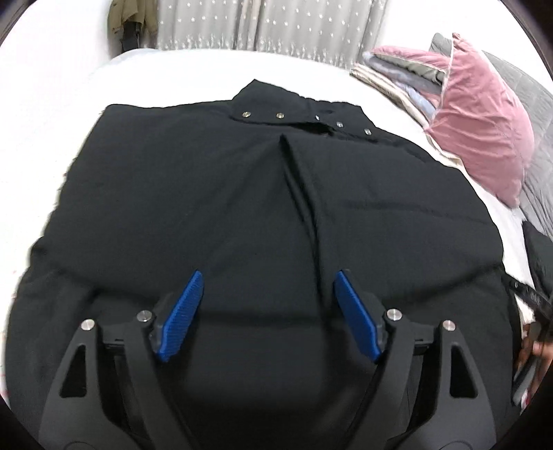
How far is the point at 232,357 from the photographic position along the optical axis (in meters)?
0.089

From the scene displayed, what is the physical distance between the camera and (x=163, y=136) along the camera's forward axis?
0.182 m

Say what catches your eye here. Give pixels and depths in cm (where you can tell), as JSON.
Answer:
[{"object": "pink pillow", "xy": [484, 117]}, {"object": "large black padded jacket", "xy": [207, 193], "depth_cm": 14.4}]

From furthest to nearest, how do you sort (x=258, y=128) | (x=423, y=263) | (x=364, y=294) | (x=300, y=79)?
(x=300, y=79) > (x=258, y=128) > (x=423, y=263) > (x=364, y=294)

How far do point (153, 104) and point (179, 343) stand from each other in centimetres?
41.0

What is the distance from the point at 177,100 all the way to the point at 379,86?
855 millimetres

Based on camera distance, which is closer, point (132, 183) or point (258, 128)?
point (132, 183)

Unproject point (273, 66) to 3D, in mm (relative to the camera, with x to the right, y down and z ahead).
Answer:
(29, -567, 631)

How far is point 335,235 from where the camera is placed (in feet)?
0.437

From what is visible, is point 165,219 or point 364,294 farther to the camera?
point 165,219

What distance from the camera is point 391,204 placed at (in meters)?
0.153

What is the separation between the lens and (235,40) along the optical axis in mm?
1526

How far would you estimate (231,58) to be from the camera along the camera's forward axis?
659 millimetres

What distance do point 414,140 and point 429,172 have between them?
0.978 feet

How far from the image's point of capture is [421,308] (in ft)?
0.369

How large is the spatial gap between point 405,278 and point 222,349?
12.0cm

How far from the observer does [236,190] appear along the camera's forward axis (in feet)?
0.490

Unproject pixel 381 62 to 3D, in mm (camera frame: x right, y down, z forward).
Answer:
(576, -794, 726)
